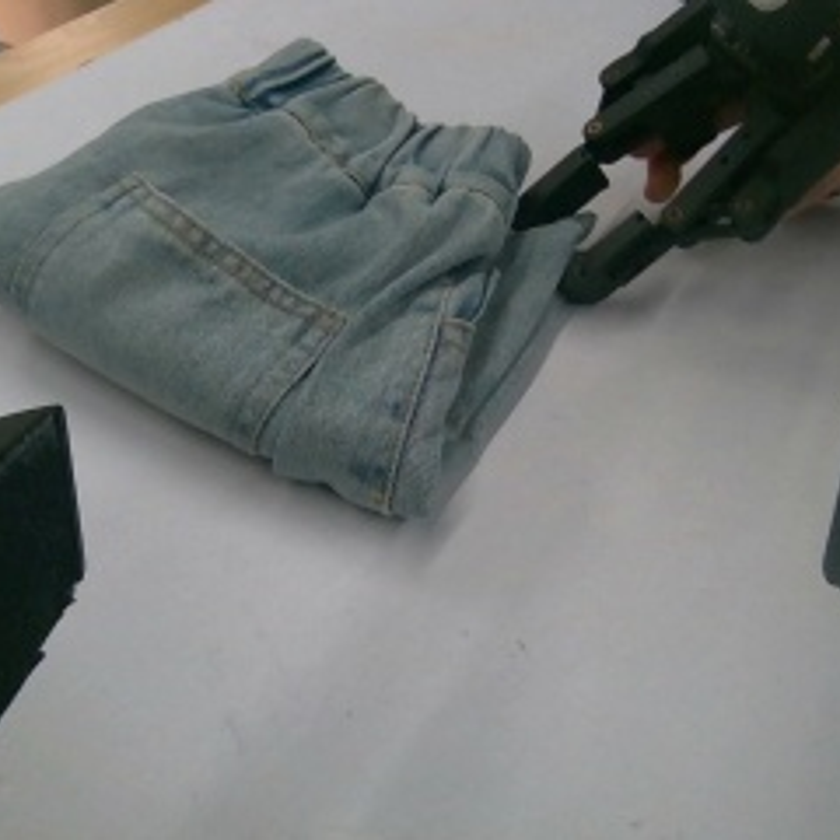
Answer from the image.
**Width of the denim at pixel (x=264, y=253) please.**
17.3 centimetres

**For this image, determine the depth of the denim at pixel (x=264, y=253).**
24.2 centimetres

